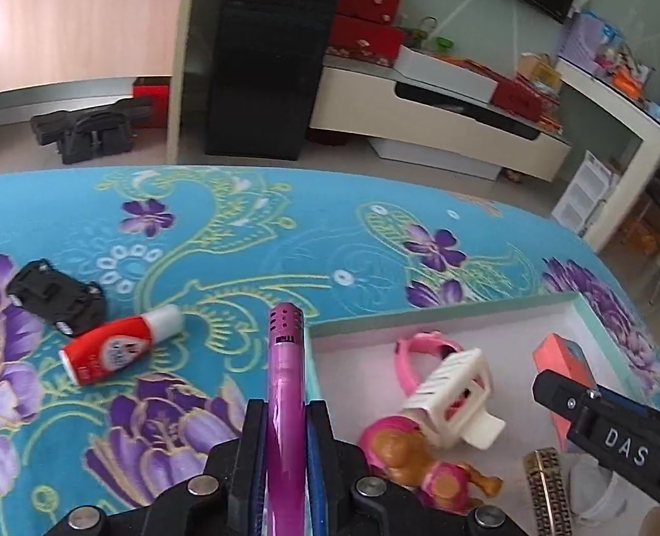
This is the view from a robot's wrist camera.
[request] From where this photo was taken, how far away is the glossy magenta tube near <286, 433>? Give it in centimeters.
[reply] 9.9cm
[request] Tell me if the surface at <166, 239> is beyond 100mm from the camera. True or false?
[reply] true
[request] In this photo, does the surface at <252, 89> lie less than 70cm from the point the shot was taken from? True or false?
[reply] false
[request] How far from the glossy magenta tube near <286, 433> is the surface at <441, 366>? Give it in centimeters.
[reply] 13.3cm
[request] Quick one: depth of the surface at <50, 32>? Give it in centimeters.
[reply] 83.6cm
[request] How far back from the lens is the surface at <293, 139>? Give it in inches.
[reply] 49.1in
